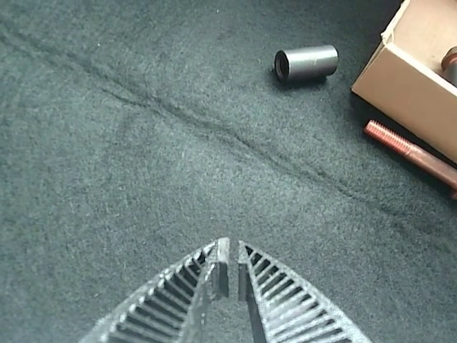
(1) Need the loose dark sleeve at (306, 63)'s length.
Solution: 0.038 m
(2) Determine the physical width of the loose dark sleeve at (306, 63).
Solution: 0.020 m
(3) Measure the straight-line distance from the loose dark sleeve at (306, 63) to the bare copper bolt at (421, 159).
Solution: 0.089 m
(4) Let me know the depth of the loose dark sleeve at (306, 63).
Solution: 0.215 m
